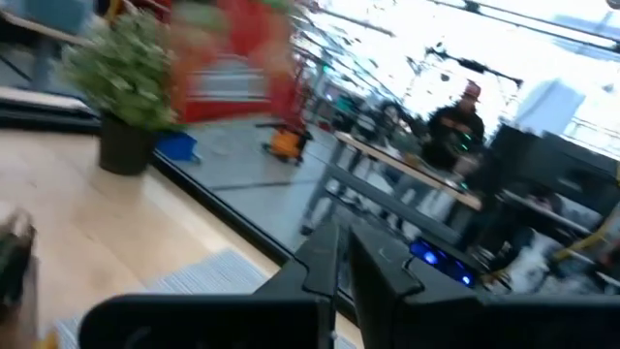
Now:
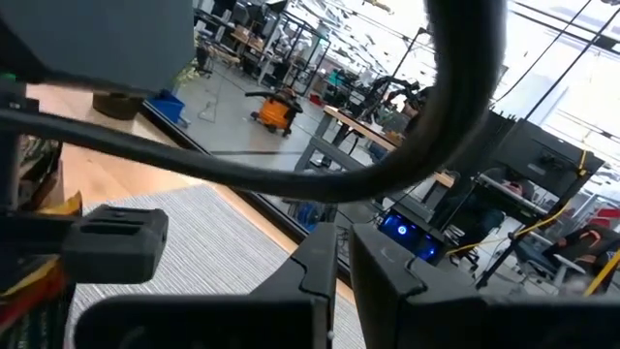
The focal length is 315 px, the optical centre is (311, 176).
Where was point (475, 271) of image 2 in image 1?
hidden
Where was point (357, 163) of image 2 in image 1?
[374, 188]
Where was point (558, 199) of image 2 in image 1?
[598, 214]
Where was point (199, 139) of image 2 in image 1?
[211, 174]
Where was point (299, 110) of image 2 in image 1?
[310, 137]
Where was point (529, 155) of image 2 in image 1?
[558, 169]
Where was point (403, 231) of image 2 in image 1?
[431, 259]
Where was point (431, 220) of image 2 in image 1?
[457, 243]
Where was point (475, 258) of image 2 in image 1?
[507, 281]
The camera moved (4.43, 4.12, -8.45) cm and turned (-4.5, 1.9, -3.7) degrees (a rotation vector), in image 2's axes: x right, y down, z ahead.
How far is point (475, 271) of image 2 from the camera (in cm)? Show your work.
Same point in image 1: hidden, so can't triangulate
Depth by eye ≈ 311.1 cm
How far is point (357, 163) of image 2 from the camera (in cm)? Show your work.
Same point in image 1: (374, 188)
Lens distortion: small
Without the rotation = (374, 188) rotated by (4.5, -1.9, 3.7) degrees = (363, 167)
Shift in x = 363 − 357 = 6 px, too small to triangulate
Depth by eye ≈ 284.2 cm
